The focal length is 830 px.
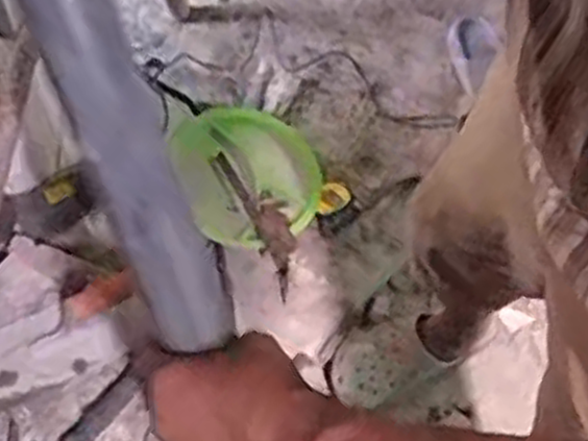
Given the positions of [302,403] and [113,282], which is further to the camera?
[113,282]

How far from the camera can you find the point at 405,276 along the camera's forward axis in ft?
4.411

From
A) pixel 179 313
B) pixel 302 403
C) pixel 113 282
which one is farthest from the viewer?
pixel 113 282

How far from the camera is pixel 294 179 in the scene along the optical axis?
135.7 centimetres

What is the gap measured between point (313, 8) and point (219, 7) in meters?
0.179

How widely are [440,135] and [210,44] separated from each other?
1.508 feet

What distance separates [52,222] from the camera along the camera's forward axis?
46.40 inches

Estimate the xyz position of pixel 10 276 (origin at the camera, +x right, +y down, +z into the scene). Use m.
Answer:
(-0.376, 0.076, 1.111)

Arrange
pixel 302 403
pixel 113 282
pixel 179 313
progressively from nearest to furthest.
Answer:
1. pixel 302 403
2. pixel 179 313
3. pixel 113 282

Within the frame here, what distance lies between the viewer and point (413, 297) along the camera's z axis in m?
1.330

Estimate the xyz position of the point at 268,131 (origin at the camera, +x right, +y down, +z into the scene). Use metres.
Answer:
(-0.042, -0.145, 1.414)

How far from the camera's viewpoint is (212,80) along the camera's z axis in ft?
4.961

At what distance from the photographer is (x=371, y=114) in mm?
1475

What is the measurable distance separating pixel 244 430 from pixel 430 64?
1196 mm

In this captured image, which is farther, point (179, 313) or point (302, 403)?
point (179, 313)

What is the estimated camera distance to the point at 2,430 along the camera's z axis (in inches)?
39.65

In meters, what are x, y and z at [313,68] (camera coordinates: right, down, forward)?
(0.035, -0.267, 1.517)

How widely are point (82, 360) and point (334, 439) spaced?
27.94 inches

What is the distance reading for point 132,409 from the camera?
1035 millimetres

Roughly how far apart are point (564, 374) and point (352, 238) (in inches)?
27.60

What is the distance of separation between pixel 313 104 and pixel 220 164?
0.742 ft

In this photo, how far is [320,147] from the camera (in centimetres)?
142.3

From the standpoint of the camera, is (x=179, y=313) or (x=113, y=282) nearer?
(x=179, y=313)
